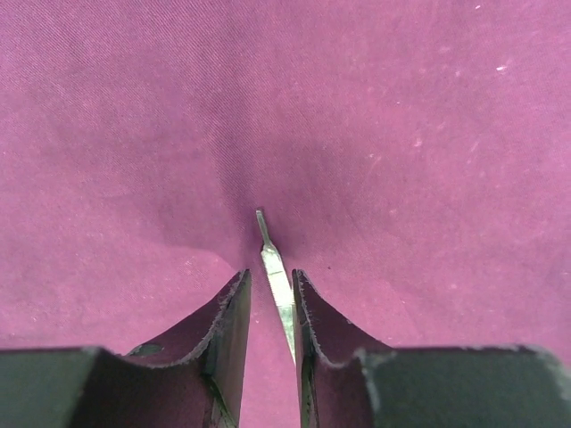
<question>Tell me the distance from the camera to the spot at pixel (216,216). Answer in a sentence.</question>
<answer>The depth is 5.9 in.</answer>
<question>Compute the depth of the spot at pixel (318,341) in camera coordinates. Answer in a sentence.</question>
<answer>I'd say 3.0 in.</answer>
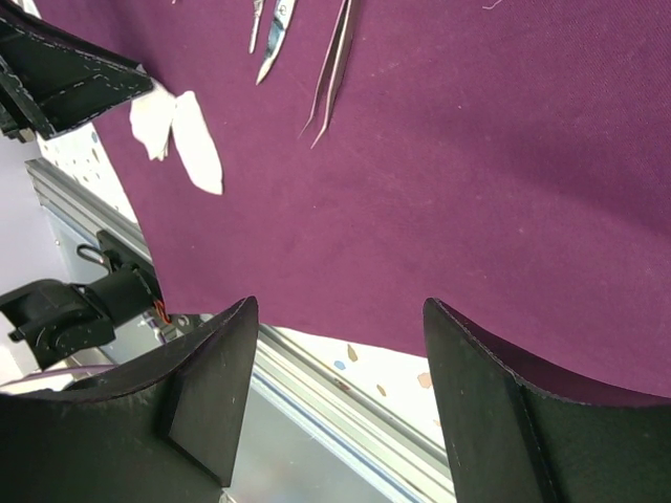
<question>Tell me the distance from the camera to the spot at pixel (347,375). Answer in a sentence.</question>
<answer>The depth is 14.2 in.</answer>
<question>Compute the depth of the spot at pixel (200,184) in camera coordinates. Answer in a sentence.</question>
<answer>I'd say 14.1 in.</answer>
